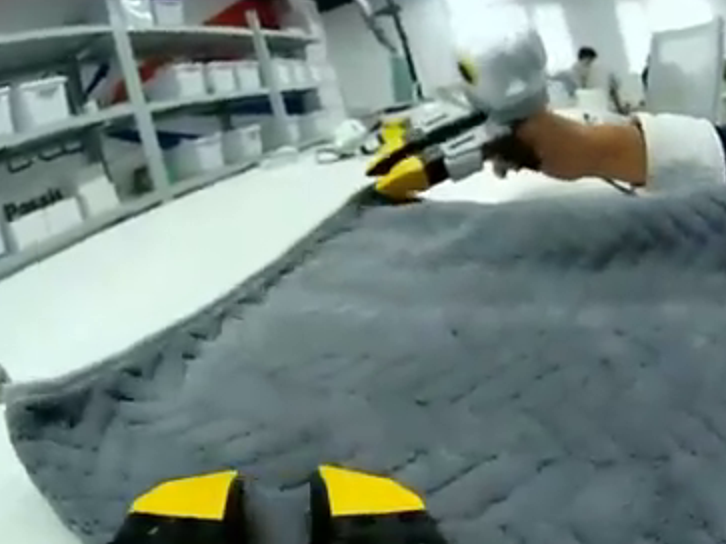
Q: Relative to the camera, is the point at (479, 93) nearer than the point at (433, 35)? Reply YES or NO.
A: YES.
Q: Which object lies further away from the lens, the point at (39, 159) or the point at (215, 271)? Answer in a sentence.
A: It would be the point at (39, 159).
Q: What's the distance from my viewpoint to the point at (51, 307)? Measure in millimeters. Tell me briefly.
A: Depth: 375 mm.
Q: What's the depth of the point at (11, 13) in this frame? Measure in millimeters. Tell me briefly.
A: Maybe 1686 mm.
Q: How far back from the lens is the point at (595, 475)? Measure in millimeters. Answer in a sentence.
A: I'd estimate 100 mm.
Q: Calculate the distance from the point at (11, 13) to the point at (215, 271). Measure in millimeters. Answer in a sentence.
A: I'd say 3038 mm.
